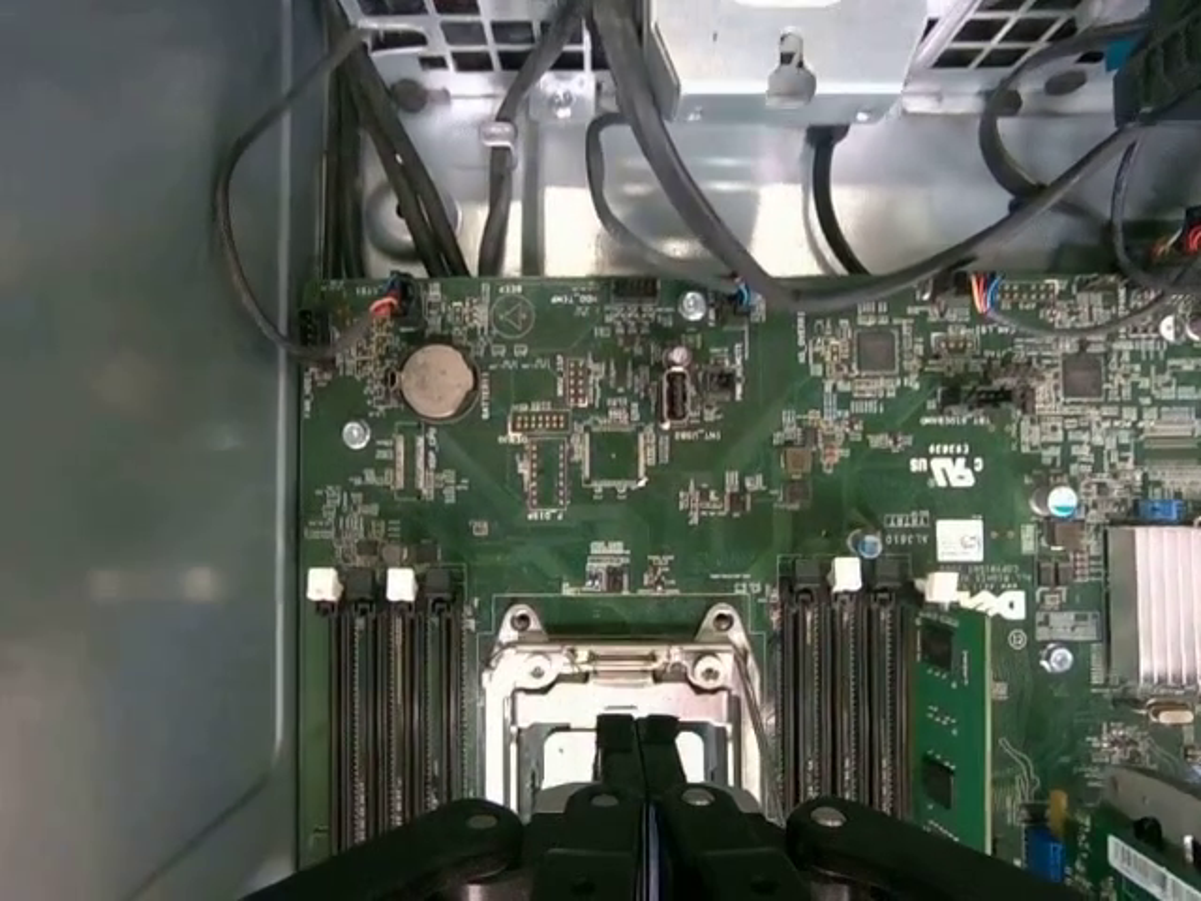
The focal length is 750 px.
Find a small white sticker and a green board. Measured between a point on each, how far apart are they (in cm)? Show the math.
Small white sticker: at (957, 535), depth ≈ 20.6 cm
Green board: at (897, 421), depth ≈ 20.8 cm
Difference across the image ≈ 3.6 cm
Depth difference = 20.8 − 20.6 = 0.2 cm
Straight-line distance = √(difference across the image² + depth difference²) = √(3.6² + 0.2²) = 3.6 cm
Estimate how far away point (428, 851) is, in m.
0.098
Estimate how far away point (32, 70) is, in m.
0.114
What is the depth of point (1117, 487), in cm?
20.6
